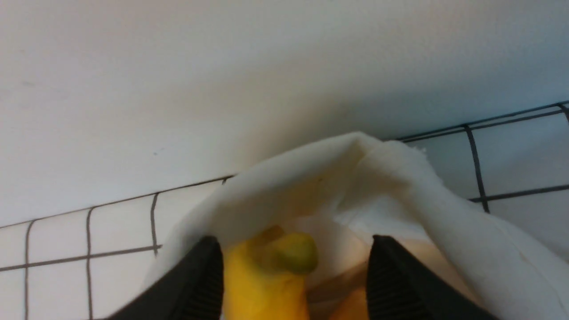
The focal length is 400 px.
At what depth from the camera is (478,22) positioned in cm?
12.2

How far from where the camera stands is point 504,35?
0.132 m

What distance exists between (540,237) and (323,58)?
14.4 centimetres

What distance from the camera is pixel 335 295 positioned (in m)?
0.204

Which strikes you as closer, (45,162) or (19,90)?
(19,90)

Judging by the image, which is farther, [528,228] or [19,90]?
[528,228]

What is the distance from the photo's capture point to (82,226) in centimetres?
26.0

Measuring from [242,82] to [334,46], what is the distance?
3.4 cm

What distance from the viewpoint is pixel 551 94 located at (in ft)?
0.635

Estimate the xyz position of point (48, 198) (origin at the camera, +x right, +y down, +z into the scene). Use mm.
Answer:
(-138, 19, 234)

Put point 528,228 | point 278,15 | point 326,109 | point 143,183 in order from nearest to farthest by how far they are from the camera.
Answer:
point 278,15, point 326,109, point 528,228, point 143,183

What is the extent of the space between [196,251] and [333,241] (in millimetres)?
117

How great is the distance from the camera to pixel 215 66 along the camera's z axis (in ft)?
0.415

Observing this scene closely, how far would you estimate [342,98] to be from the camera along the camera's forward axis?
16.1cm

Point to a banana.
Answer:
[262,284]

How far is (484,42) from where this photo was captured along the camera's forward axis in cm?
13.4

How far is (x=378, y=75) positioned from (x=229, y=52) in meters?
0.057

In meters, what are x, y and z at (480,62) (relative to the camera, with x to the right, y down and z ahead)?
(0.072, -0.038, 0.149)
